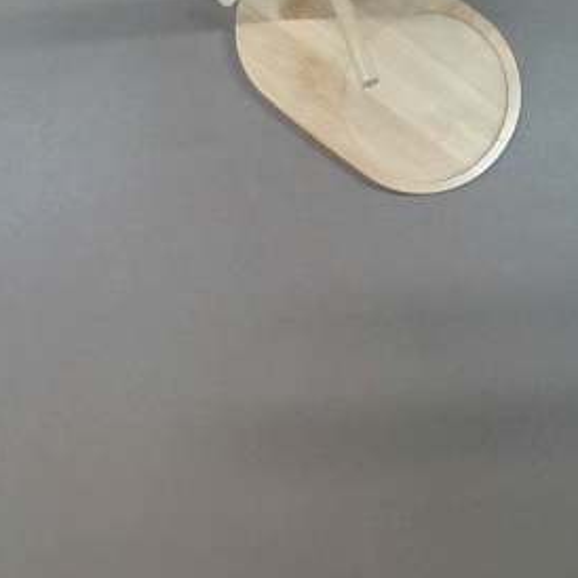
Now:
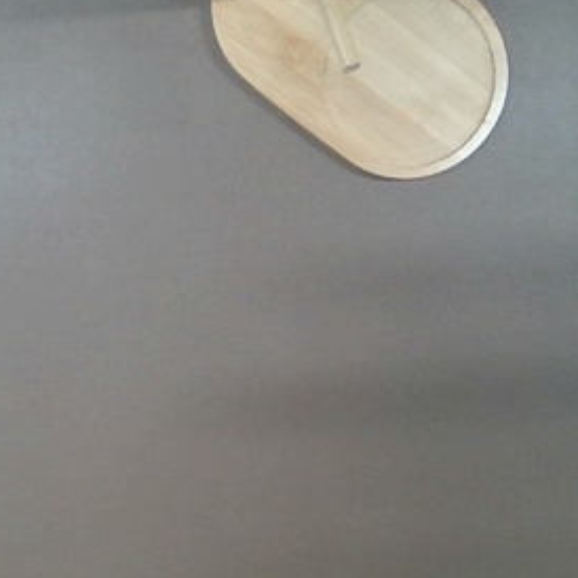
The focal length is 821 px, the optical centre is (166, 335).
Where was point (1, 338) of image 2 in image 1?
[30, 346]
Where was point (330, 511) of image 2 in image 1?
[348, 518]
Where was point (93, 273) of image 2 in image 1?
[120, 283]
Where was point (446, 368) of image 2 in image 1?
[462, 378]
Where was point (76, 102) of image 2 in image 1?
[105, 119]
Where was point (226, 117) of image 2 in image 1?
[249, 134]
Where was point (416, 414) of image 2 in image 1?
[433, 423]
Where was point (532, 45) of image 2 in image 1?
[544, 65]
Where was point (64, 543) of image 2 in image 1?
[88, 547]
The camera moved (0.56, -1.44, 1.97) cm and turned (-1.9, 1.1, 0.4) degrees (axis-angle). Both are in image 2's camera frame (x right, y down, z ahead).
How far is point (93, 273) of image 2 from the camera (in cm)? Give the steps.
Same point in image 1: (120, 283)
Lens distortion: small
With the camera's turn undone = (120, 283) rotated by (1.9, -1.1, -0.4) degrees = (104, 256)
Shift in y = 256 - 273 = -17 px
Pixels from centre = 256 - 335 = -79 px
Depth = (focal length × move down - pixels from centre × move ahead) / shift = (821 × (-1.44) - (-79) × 1.97) / (-17) = (-1182.24 - (-155.63)) / (-17) = -1026.61 / (-17) = 60.4 cm
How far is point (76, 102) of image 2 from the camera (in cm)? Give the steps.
Same point in image 1: (105, 119)
Lens distortion: small
With the camera's turn undone = (105, 119) rotated by (1.9, -1.1, -0.4) degrees = (87, 90)
Shift in y = 90 - 102 = -12 px
Pixels from centre = 90 - 335 = -245 px
Depth = (focal length × move down - pixels from centre × move ahead) / shift = (821 × (-1.44) - (-245) × 1.97) / (-12) = (-1182.24 - (-482.65)) / (-12) = -699.59 / (-12) = 58.3 cm
